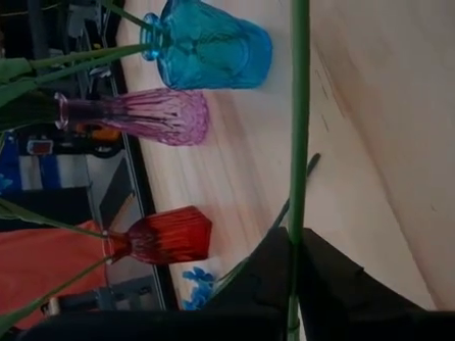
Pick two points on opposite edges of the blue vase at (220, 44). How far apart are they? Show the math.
Real size ≈ 9.7 cm
Opposite edges: (152, 44), (271, 44)
Size in pixels = 271 - 152 = 119 px
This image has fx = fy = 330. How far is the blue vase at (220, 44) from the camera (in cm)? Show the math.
Depth = focal length · real size / size in pixels = 330 · 9.7 / 119 = 26.9 cm
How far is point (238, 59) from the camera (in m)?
0.267
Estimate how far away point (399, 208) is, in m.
0.202
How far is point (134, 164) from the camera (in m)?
0.552
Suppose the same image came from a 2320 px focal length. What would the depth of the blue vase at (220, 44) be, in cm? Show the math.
Depth = focal length · real size / size in pixels = 2320 · 9.7 / 119 = 189.1 cm
